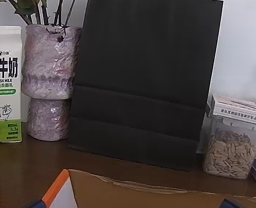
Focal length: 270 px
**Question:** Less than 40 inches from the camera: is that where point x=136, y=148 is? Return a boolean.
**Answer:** True

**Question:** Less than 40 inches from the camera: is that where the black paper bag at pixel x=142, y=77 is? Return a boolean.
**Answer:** True

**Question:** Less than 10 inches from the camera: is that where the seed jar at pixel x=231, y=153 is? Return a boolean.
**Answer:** False

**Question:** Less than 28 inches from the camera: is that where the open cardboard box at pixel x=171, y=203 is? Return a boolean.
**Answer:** True

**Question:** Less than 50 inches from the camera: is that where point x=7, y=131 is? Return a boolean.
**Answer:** True

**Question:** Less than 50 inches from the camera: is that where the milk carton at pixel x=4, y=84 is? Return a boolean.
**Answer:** True

